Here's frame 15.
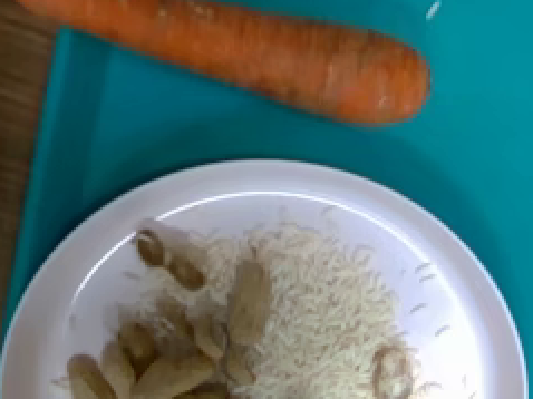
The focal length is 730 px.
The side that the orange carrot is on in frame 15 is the right.
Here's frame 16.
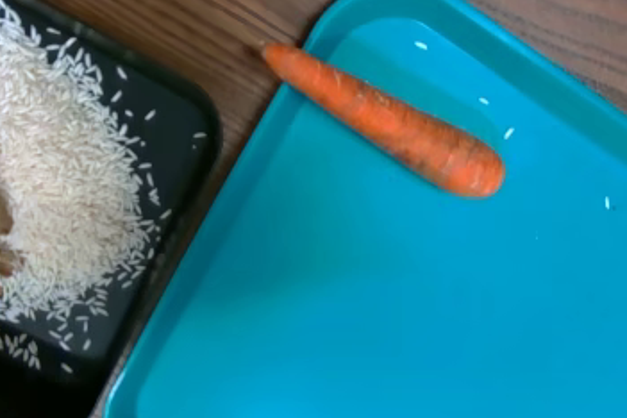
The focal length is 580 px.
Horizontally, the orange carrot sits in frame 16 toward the right.
